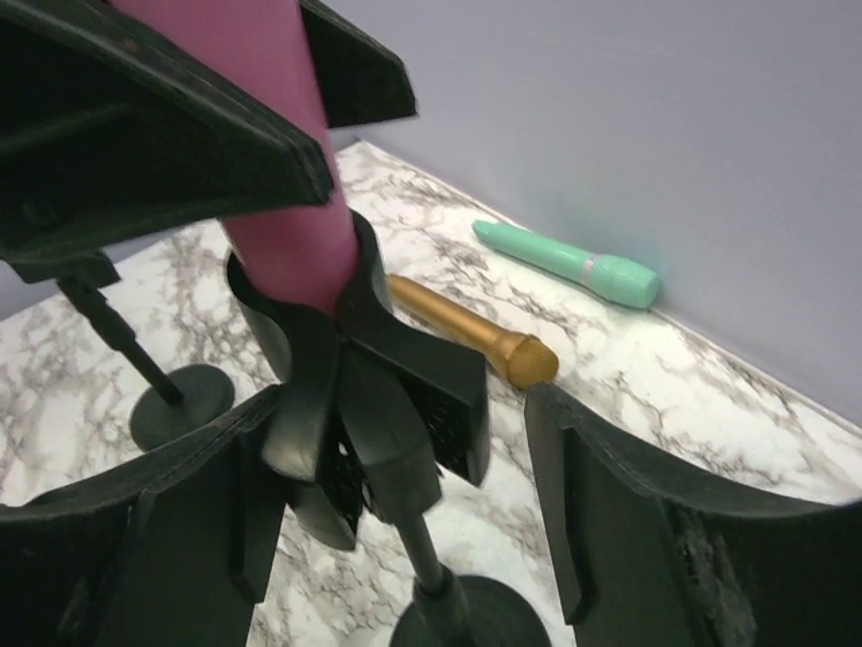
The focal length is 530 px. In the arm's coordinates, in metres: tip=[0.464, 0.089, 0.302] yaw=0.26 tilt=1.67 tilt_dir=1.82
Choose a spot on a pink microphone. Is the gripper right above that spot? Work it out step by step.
Pink microphone: pixel (294, 252)
Going straight down, the gripper lands at: (413, 396)
Error right in the picture ≈ -0.020 m
Error up in the picture ≈ 0.013 m
Picture right, in the arm's axes = (cos(yaw), sin(yaw)) = (cos(0.26), sin(0.26)) = (0.966, 0.257)
Picture up, in the arm's axes = (-sin(yaw), cos(yaw)) = (-0.257, 0.966)
Move = error right × picture right + error up × picture up = -0.020 × (0.966, 0.257) + 0.013 × (-0.257, 0.966) = (-0.023, 0.007) m
New position = tip + move = (0.464, 0.089) + (-0.023, 0.007) = (0.441, 0.096) m
Length of the move = √((-0.023)² + 0.007²) = 0.024 m
Lined up (within 0.02 m)? 0.024 ≥ 0.02, so no
